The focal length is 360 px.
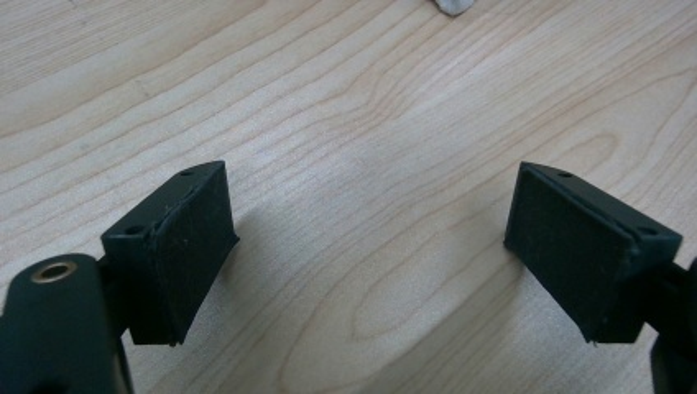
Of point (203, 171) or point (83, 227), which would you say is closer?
point (203, 171)

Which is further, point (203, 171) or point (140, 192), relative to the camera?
point (140, 192)

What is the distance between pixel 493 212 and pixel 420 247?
2.7 centimetres

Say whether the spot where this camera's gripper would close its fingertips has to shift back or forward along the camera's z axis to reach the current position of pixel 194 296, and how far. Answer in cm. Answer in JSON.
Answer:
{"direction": "back", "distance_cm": 3.1}

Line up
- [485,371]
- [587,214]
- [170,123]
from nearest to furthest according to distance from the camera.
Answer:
[587,214], [485,371], [170,123]

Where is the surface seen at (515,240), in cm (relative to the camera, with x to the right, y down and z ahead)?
(4.7, 1.2, 10.1)

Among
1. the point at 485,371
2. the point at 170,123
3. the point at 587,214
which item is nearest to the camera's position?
the point at 587,214

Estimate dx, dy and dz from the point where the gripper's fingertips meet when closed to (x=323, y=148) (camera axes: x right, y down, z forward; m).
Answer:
(-0.013, -0.012, 0.013)

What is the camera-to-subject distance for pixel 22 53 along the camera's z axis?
134 mm

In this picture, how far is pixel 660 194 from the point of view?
4.53 inches

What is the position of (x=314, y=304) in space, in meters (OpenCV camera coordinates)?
(-0.010, 0.031, 0.102)

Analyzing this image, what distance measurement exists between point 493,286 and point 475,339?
0.02 m

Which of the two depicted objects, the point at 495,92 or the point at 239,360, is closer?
the point at 239,360

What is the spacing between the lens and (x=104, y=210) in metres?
0.11

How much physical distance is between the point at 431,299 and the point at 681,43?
0.14 metres

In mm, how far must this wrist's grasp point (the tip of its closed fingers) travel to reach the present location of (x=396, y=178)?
14

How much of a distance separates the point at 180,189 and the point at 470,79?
106mm

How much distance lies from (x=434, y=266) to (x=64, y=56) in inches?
6.10

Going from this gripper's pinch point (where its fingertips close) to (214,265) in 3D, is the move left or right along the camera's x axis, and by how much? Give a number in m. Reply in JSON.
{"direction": "left", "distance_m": 0.037}

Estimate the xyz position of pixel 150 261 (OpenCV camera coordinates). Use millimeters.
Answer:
(-35, 11, 63)

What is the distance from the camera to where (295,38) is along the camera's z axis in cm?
13.8

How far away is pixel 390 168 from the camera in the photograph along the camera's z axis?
0.388 feet

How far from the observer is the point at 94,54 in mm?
135

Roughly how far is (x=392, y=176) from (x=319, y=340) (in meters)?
0.06

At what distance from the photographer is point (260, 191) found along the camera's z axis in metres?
0.12

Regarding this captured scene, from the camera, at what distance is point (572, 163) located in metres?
0.12

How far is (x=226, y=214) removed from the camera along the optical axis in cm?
9.3
